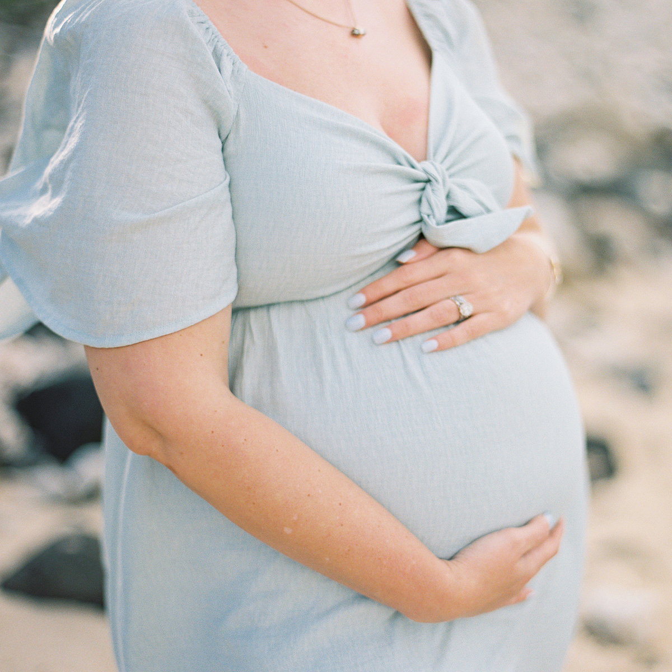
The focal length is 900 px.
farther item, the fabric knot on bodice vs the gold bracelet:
The gold bracelet.
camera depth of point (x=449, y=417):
60.0 cm.
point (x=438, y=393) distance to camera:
60.3 cm.
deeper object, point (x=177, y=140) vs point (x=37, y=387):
Point (x=37, y=387).
